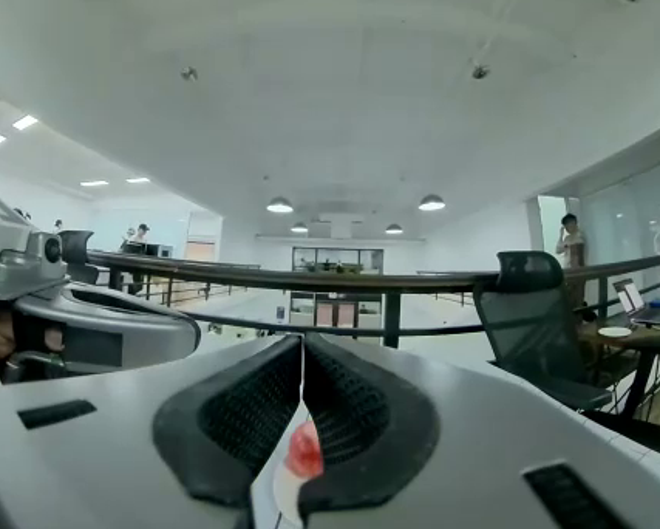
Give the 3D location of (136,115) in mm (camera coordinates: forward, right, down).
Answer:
(2271, -2826, -2064)

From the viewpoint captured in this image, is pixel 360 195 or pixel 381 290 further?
pixel 360 195

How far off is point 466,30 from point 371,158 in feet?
9.47

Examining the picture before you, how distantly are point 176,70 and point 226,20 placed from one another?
0.99 m

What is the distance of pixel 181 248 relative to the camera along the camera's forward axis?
193.45 inches

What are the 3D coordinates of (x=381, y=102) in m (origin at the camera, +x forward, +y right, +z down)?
(2.867, 0.801, -2.314)

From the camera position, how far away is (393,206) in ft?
21.00

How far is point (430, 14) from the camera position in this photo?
1.45 m

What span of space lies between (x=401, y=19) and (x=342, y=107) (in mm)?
1536

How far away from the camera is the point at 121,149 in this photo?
2.50 metres

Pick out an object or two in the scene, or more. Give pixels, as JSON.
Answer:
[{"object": "apple", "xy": [303, 450]}]

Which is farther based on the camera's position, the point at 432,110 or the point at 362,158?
the point at 362,158

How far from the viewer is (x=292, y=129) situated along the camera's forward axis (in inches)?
133.91

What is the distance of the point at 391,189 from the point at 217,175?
4165 millimetres

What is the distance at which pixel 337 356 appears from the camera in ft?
0.31

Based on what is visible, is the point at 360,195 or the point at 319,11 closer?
the point at 319,11

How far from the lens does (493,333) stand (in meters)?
0.78

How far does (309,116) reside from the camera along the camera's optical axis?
3.13m
